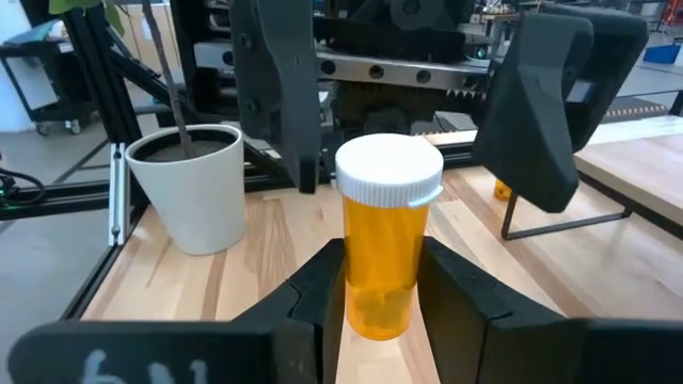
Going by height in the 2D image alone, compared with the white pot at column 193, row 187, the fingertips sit lower.
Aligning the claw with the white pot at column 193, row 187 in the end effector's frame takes 0.186m left and 0.078m down.
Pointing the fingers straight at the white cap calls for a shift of 0.001m right and 0.032m up.
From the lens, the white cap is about 0.085m away.
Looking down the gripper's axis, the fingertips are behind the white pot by 0.277m.
